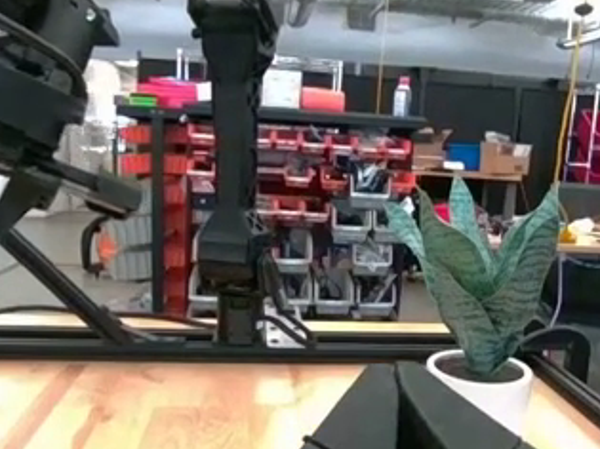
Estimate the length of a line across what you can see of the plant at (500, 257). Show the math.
True size: about 11.4 cm
Opposite edges: (432, 294), (559, 225)
Size in pixels = sqrt((559 - 432)^2 + (294 - 225)^2) = 145 px
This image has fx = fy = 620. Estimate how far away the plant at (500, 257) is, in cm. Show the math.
Depth = focal length * true size / size in pixels = 620 * 11.4 / 145 = 48.7 cm
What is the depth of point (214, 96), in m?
0.685
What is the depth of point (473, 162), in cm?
469.9
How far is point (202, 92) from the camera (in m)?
2.498
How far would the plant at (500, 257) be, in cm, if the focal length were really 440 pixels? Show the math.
Depth = focal length * true size / size in pixels = 440 * 11.4 / 145 = 34.6 cm
